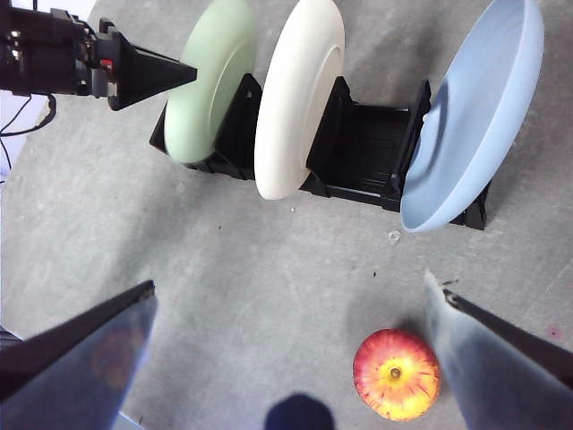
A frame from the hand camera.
Looking at this photo, what's the depth of the spot at pixel (420, 246) in mm?
Answer: 404 mm
What distance is the spot at pixel (465, 353) from the camera at in mm?
Answer: 108 mm
closer to camera: the spot at pixel (418, 358) or the spot at pixel (86, 376)?
Answer: the spot at pixel (86, 376)
